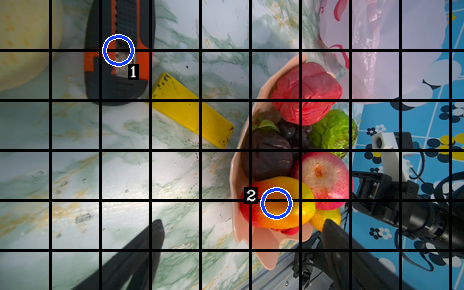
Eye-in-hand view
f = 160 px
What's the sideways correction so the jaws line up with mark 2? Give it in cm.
3.1 cm to the right
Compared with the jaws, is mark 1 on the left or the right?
Left
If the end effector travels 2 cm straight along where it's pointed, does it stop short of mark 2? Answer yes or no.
Yes
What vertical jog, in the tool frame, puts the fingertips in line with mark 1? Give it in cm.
8.6 cm up
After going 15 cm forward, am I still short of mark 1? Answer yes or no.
No
